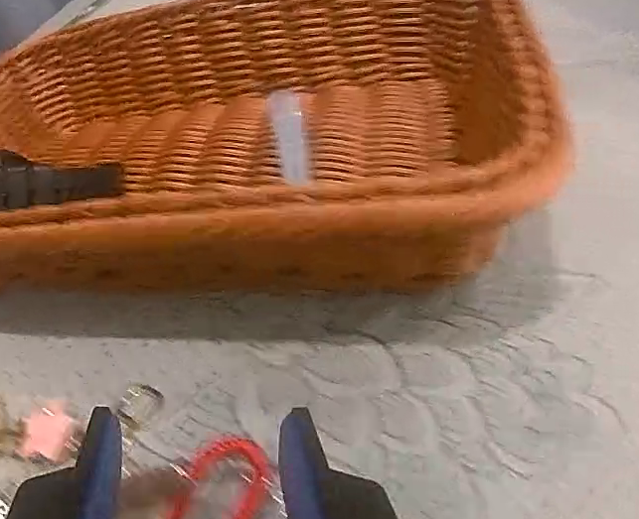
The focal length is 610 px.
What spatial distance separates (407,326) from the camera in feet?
0.659

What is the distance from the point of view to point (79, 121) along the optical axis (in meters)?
0.346

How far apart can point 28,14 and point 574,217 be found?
858mm

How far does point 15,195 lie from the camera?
200 millimetres

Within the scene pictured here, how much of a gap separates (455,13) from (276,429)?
8.27 inches

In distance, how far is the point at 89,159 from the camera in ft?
0.978

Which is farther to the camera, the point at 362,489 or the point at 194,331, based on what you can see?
the point at 194,331

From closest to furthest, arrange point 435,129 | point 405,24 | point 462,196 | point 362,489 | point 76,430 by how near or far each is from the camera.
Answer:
1. point 362,489
2. point 462,196
3. point 76,430
4. point 435,129
5. point 405,24

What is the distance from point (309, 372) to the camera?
0.632 feet

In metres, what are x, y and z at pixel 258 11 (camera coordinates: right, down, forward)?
(-0.028, -0.130, 0.302)

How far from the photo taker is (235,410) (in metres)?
0.187

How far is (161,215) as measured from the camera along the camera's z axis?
16.6cm

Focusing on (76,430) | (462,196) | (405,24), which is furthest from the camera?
(405,24)

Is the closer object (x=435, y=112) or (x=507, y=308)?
(x=507, y=308)

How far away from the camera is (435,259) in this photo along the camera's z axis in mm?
183

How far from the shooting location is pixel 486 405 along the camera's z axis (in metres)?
0.174

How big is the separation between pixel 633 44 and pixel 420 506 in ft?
1.085

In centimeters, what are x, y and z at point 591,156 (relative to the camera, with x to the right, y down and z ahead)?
(12.5, -4.6, 25.6)

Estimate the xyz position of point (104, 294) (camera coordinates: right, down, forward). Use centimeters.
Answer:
(-8.8, 1.4, 24.0)

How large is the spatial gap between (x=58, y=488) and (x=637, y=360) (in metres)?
0.170

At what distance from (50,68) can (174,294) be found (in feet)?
0.657

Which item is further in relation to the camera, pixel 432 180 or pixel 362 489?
pixel 432 180

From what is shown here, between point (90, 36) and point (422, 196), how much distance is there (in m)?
0.258
